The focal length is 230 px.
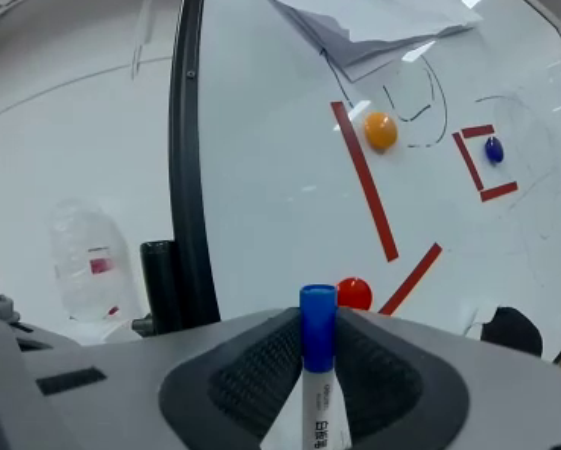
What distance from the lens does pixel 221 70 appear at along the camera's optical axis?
149 mm

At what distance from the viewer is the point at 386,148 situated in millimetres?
164

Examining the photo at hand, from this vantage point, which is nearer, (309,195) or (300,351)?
(300,351)

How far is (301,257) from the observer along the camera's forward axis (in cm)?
15.4

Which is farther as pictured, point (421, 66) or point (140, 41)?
point (140, 41)

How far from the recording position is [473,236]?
0.567 feet

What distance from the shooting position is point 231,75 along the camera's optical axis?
0.15 metres

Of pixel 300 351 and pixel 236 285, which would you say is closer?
pixel 300 351

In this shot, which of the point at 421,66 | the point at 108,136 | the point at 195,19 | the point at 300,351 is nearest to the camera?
the point at 300,351

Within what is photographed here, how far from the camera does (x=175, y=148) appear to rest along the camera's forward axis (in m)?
0.14

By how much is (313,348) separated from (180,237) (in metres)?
0.10

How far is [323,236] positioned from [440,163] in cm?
13.1

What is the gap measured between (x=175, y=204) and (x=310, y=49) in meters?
0.16

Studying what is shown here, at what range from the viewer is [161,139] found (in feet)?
3.54

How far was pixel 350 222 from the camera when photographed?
159 mm

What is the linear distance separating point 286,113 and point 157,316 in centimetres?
15.9

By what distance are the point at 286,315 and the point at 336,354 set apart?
0.03m

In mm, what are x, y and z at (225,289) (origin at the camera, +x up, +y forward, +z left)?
(-42, 148, 35)

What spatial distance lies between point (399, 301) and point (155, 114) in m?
1.35

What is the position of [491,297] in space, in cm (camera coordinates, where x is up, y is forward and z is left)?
(-8.3, 17.4, -21.2)

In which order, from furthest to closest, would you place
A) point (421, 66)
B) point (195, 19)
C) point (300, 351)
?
1. point (421, 66)
2. point (195, 19)
3. point (300, 351)

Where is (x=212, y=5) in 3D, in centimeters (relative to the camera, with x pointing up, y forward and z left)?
(18.9, 14.8, 6.9)

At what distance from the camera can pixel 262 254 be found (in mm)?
151
